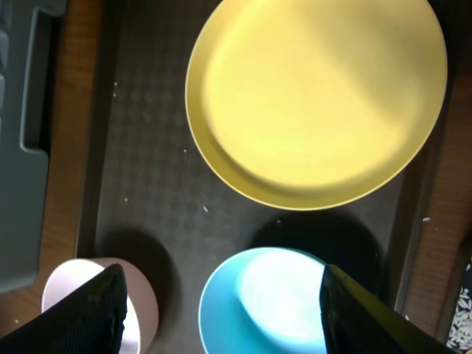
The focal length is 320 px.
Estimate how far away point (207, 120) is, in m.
0.28
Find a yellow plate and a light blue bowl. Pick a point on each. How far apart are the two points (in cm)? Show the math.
Yellow plate: at (317, 73), depth ≈ 24.3 cm
Light blue bowl: at (260, 305), depth ≈ 26.7 cm
Gap in the image plane ≈ 19.1 cm
Depth gap = 26.7 - 24.3 = 2.4 cm
Distance = sqrt(gap in the image plane^2 + depth gap^2) = sqrt(19.1^2 + 2.4^2) = 19.3 cm
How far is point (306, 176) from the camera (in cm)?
24.9
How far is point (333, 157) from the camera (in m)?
0.24
